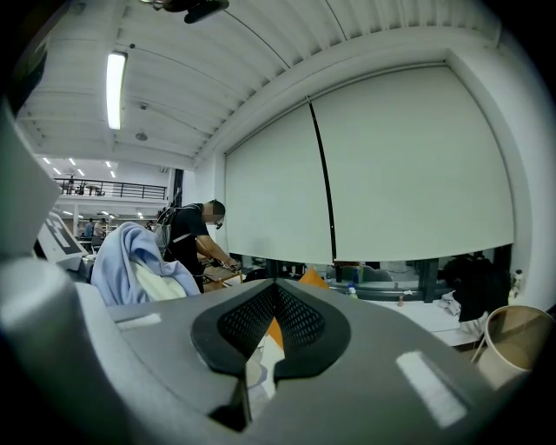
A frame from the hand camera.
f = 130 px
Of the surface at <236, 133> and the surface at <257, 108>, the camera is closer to the surface at <257, 108>.
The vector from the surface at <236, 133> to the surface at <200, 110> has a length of 72 centimeters.
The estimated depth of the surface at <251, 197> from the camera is 184 centimeters.
